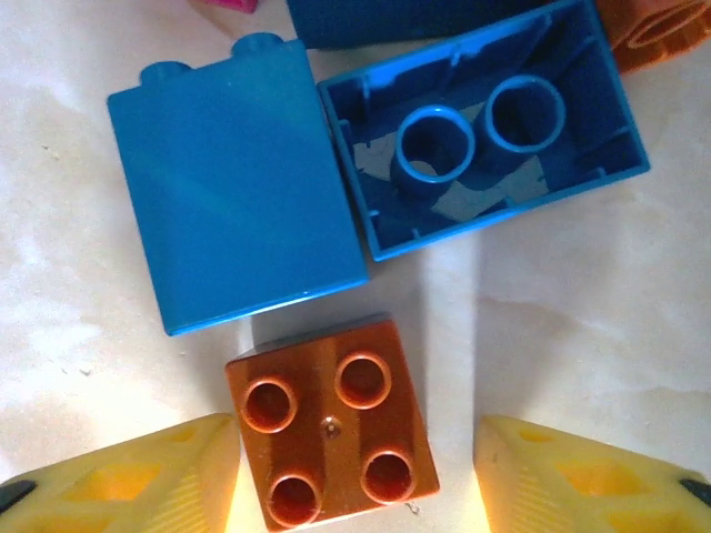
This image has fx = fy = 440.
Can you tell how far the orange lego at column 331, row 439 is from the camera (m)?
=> 0.07
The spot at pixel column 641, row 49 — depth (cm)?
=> 9
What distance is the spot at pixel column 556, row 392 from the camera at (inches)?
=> 4
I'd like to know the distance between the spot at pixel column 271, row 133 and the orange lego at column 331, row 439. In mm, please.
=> 51
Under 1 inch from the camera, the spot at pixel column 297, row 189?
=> No.
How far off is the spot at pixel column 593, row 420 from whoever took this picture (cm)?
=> 9
